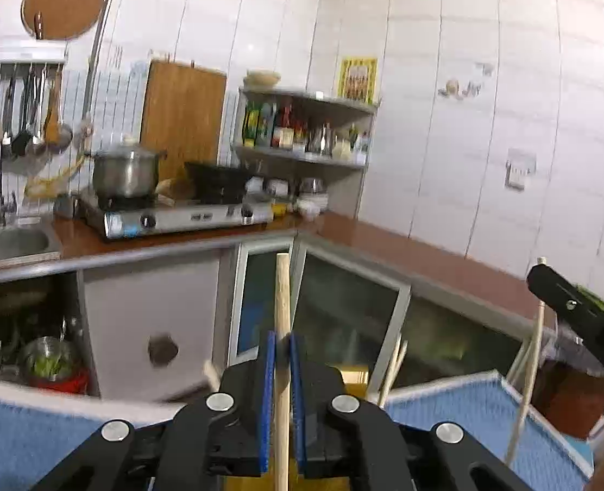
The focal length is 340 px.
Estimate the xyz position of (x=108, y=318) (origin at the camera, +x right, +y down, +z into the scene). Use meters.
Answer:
(-0.618, 0.232, 0.930)

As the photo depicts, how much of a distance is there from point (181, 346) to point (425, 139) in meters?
1.50

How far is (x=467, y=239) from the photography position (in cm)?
151.2

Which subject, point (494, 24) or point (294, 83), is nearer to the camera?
point (494, 24)

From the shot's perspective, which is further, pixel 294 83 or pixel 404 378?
pixel 294 83

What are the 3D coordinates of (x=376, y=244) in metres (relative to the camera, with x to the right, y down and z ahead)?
(0.324, -0.005, 1.433)

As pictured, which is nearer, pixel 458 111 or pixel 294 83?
pixel 458 111

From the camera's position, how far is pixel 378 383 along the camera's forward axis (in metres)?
1.26

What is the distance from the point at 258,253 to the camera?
1.31 meters

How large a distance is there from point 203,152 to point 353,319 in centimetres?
106.6

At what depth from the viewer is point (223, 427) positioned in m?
0.07

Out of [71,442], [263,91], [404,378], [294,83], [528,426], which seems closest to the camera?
[71,442]

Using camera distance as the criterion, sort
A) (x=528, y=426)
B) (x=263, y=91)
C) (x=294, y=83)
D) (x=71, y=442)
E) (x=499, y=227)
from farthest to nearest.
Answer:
1. (x=294, y=83)
2. (x=263, y=91)
3. (x=499, y=227)
4. (x=528, y=426)
5. (x=71, y=442)

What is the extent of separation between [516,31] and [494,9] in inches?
6.83

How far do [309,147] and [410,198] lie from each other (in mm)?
591

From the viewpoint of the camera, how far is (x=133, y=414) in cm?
36.2

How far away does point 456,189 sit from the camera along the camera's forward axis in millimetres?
1521

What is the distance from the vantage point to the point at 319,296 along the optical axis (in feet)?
4.73

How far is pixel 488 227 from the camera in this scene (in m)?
1.44

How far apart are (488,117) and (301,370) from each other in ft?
5.53

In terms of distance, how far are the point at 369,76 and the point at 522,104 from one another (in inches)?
34.26

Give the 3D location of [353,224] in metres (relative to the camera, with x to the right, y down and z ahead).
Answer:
(0.272, -0.110, 1.748)

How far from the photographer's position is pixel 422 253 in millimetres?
1412
